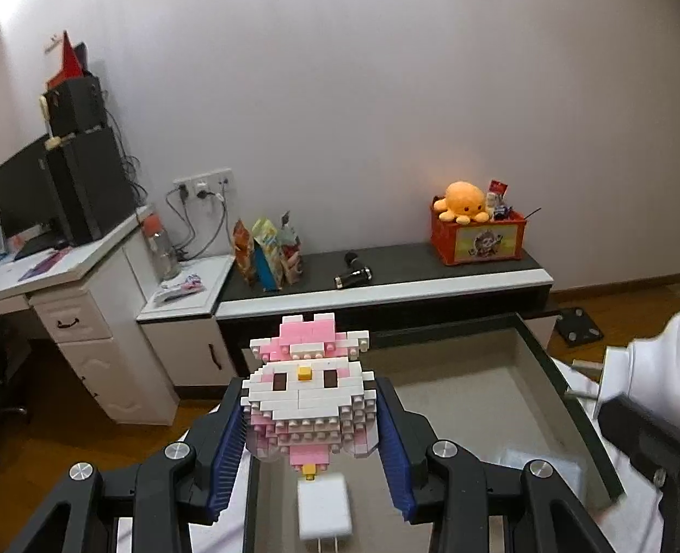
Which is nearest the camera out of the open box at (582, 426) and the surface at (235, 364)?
the open box at (582, 426)

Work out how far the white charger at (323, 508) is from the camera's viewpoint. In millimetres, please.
roughly 209 millimetres

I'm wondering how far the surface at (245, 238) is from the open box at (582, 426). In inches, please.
roughly 42.2 inches

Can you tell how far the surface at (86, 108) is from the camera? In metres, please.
roughly 0.799 metres

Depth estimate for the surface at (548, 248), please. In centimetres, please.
roughly 138.8 centimetres

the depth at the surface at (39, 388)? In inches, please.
roughly 49.1 inches

